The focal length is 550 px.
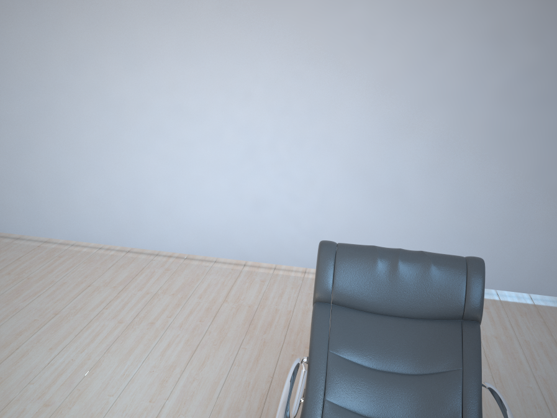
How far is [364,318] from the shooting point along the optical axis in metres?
2.37

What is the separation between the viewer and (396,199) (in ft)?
13.5

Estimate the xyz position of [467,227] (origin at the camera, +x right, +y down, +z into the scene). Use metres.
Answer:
(1.42, 0.14, 4.08)

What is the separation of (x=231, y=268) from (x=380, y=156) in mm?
1475

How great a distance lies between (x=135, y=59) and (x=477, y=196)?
273cm

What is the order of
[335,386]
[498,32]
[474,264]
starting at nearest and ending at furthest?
[335,386] < [474,264] < [498,32]

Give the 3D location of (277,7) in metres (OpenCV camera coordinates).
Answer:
(0.00, -1.41, 3.85)

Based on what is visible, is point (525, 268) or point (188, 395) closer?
point (188, 395)

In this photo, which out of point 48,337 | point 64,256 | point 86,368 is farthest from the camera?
point 64,256

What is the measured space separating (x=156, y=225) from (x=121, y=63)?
4.26 feet

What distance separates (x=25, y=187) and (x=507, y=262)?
3.90 metres

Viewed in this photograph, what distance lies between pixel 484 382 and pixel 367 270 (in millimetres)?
648

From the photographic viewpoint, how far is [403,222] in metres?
4.16

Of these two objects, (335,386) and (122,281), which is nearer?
(335,386)

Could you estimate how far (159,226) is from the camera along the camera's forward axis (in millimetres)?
4528

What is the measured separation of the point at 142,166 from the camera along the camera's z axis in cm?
439

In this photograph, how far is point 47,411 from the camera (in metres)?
2.75

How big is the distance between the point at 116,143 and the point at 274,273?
161cm

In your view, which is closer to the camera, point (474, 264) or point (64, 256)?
point (474, 264)

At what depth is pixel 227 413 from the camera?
279 centimetres

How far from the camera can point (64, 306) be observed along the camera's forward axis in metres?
3.74

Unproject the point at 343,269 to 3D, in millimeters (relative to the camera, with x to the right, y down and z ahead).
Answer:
(286, 267, 2407)

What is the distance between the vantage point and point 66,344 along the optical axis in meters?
3.31
